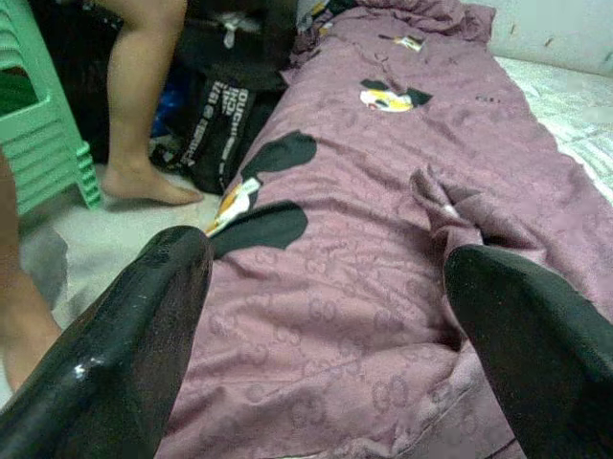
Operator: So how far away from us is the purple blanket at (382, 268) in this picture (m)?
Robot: 0.269 m
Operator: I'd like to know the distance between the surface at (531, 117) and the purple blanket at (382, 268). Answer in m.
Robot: 0.564 m
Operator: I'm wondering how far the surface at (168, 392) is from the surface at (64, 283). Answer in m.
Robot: 0.824 m
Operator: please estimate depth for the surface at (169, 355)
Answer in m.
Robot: 0.073 m
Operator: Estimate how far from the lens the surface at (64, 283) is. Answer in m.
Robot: 0.757 m
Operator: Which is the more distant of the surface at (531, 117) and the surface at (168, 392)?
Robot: The surface at (531, 117)
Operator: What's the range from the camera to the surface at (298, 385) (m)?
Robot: 0.166 m
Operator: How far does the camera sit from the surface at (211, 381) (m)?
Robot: 0.179 m
